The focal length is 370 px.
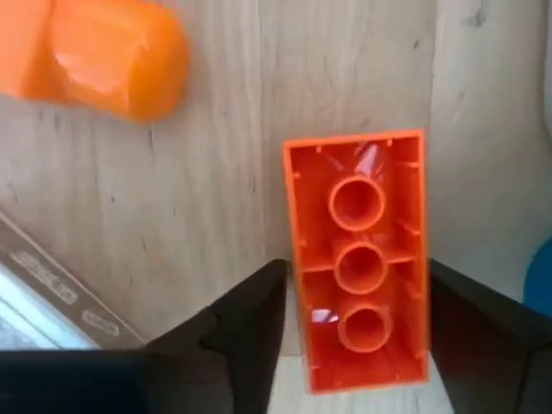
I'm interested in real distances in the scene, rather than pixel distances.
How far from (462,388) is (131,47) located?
0.10 m

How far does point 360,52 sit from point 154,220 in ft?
0.24

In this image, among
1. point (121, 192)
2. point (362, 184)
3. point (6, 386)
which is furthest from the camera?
point (121, 192)

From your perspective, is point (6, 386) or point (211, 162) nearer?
point (6, 386)

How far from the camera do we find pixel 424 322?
0.09 meters

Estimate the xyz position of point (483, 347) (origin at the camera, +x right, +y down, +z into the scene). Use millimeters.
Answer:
(39, 27, 66)

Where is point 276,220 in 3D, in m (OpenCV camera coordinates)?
(0.000, 0.004, 0.109)

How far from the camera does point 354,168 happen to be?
3.51 inches

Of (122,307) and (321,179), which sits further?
(122,307)

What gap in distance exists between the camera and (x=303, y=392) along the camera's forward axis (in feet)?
0.39

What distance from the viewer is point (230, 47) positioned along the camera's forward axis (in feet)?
0.33

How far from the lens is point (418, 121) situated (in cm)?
10.1

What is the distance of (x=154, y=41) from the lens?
7.8cm

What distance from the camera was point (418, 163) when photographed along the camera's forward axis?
0.262ft

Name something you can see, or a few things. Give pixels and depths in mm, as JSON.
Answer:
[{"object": "orange brick", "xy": [359, 255], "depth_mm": 91}]

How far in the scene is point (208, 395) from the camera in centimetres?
5.2

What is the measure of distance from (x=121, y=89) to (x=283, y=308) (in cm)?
6.3

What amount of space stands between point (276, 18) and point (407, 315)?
0.08 m
